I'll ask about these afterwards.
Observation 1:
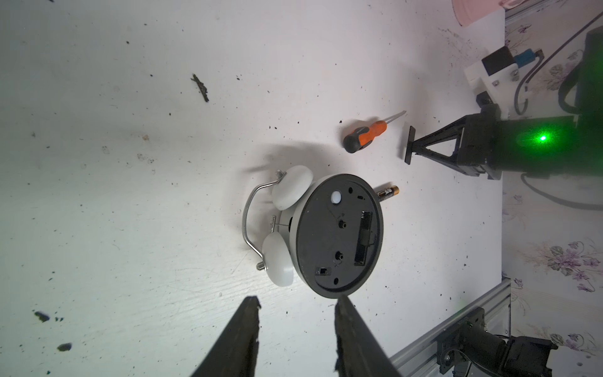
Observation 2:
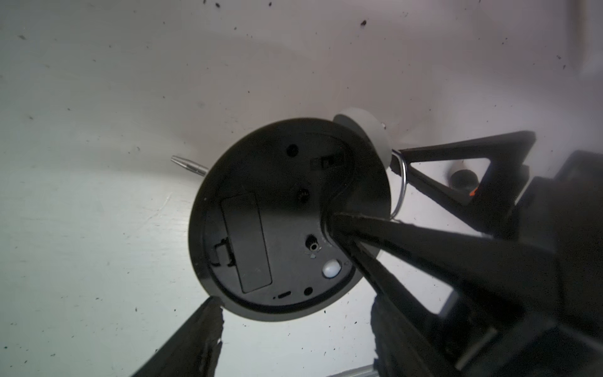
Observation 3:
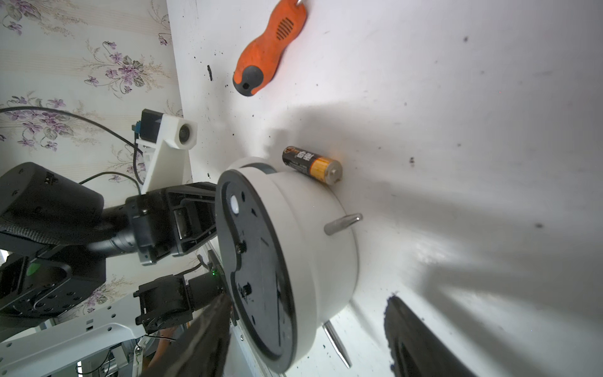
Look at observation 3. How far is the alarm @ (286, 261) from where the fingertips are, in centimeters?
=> 2.0cm
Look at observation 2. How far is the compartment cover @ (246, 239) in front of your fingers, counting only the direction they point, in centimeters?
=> 2.2cm
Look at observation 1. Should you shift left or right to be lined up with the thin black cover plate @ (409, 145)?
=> Right
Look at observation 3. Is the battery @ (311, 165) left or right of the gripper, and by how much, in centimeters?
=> Right: 0.4cm
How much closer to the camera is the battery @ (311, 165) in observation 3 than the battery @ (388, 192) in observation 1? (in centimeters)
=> 18.1cm
